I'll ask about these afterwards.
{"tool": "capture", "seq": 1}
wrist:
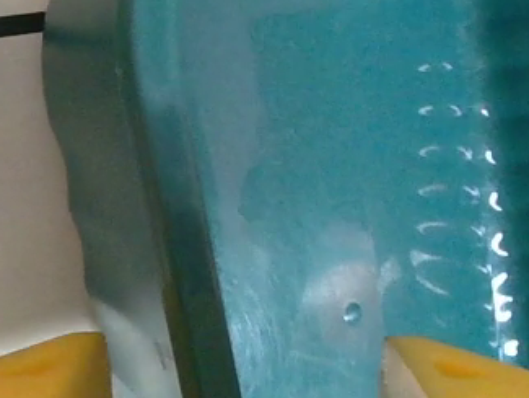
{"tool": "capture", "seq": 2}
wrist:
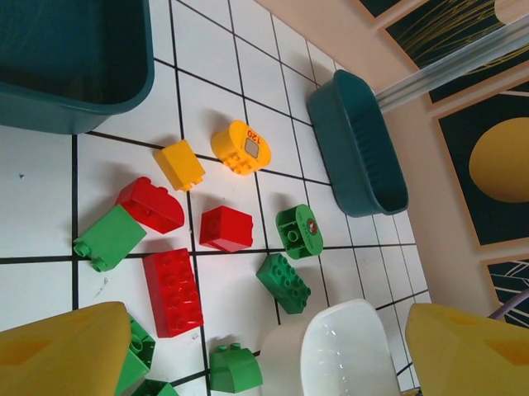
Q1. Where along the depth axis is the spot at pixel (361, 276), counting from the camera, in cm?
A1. about 50.8 centimeters

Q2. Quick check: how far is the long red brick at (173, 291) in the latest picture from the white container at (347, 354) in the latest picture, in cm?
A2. about 24.5 centimeters

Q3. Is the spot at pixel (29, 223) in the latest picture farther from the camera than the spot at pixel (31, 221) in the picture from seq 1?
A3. yes

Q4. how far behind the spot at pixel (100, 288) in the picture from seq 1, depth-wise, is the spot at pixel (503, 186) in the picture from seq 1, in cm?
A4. about 9.0 centimeters

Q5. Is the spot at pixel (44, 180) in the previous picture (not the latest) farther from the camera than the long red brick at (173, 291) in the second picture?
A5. no

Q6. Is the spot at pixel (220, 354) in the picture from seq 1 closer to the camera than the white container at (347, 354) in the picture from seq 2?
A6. yes

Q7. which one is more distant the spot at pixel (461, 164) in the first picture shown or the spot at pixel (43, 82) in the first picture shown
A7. the spot at pixel (461, 164) in the first picture shown

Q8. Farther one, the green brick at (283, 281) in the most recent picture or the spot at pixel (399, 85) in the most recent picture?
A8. the spot at pixel (399, 85) in the most recent picture

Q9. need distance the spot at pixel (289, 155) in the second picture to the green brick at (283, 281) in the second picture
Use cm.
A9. about 19.1 centimeters

